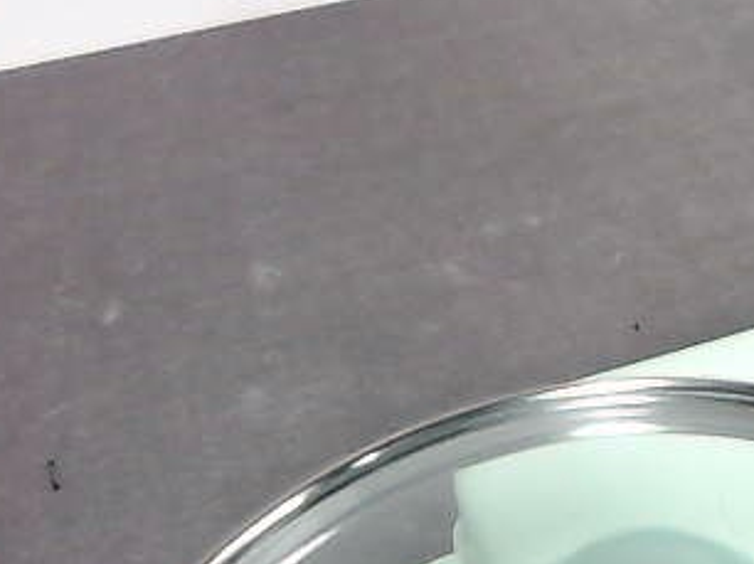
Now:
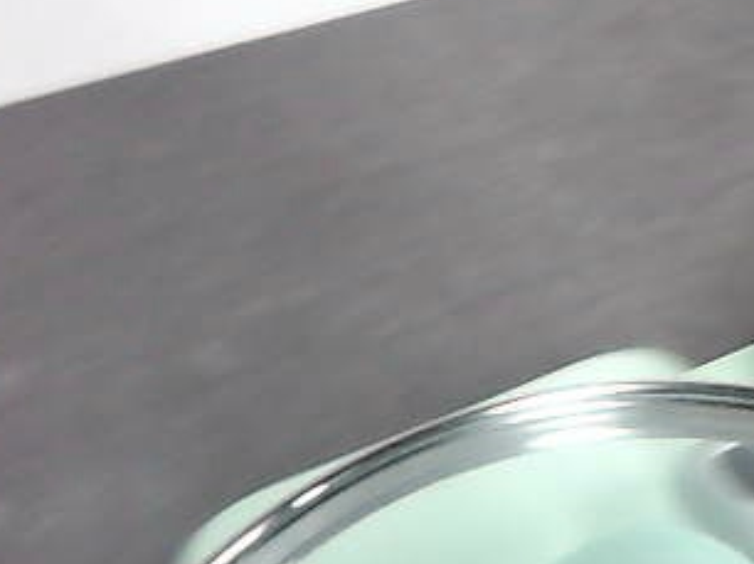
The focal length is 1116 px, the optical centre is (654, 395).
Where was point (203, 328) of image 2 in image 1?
[443, 245]
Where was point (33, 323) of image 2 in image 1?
[288, 226]
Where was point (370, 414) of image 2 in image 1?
[599, 341]
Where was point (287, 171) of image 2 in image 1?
[523, 100]
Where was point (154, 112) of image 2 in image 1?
[399, 34]
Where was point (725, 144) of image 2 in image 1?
out of view
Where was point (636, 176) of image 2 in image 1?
out of view
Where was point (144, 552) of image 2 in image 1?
hidden
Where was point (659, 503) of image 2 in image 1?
out of view
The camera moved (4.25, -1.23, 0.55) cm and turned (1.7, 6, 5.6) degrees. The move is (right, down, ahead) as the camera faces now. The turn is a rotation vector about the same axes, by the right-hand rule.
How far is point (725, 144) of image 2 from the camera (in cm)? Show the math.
Match in image 1: out of view, so can't triangulate
Estimated depth ≈ 58.7 cm
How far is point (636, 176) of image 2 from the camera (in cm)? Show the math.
Match in image 1: out of view, so can't triangulate
Estimated depth ≈ 56.7 cm
